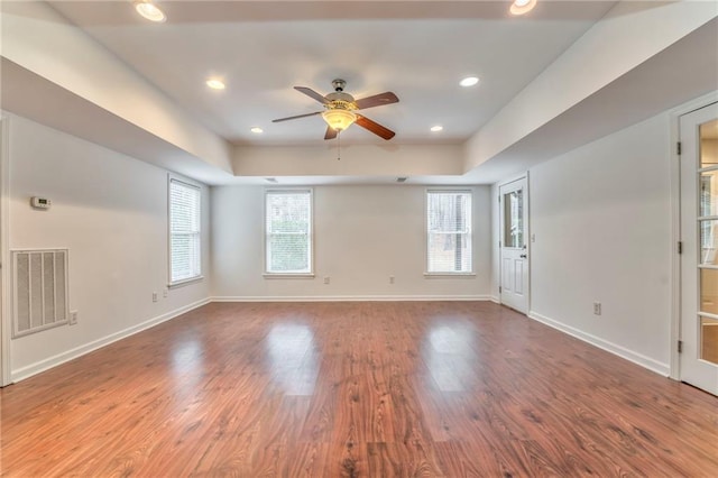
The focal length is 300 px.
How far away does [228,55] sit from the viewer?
100.0 inches

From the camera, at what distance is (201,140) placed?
13.1ft

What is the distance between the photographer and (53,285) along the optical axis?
9.47ft

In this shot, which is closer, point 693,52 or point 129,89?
point 693,52

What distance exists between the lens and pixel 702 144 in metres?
2.40

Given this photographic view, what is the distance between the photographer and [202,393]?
2.34 meters

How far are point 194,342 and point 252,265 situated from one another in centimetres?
250

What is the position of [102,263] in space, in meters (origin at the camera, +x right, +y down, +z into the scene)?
(-2.99, 0.28, 3.47)

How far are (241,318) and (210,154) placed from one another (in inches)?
98.7

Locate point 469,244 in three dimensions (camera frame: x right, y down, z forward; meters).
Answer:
(2.23, 0.10, 5.98)

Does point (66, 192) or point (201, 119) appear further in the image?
point (201, 119)

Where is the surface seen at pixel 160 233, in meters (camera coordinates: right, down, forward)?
(-2.98, -0.08, 4.47)

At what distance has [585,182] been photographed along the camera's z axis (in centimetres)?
356

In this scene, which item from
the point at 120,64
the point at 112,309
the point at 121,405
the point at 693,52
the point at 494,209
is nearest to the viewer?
the point at 693,52

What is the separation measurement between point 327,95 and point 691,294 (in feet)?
11.8

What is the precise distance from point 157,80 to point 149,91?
158mm

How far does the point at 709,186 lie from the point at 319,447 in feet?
11.5

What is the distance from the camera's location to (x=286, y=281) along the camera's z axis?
591 cm

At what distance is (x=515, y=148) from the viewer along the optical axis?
11.8ft

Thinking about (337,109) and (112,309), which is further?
(112,309)

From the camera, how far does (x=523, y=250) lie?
482 centimetres

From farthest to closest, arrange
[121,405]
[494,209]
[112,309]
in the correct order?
1. [494,209]
2. [112,309]
3. [121,405]

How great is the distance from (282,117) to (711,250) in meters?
4.37
